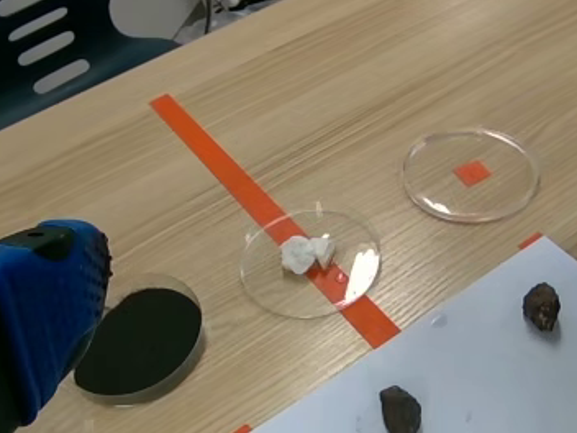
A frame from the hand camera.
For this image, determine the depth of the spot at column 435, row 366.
0.350 m.
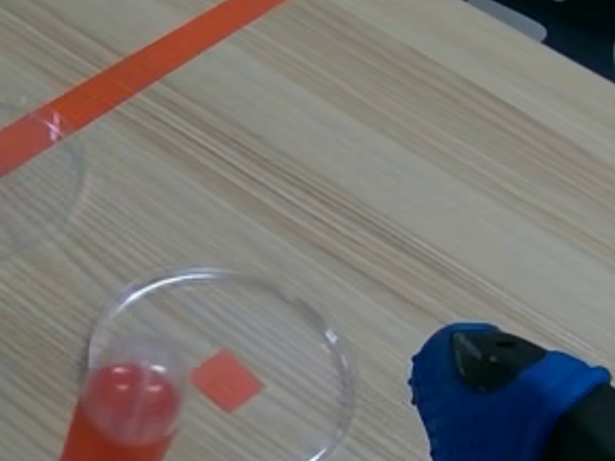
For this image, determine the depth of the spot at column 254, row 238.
0.333 m.
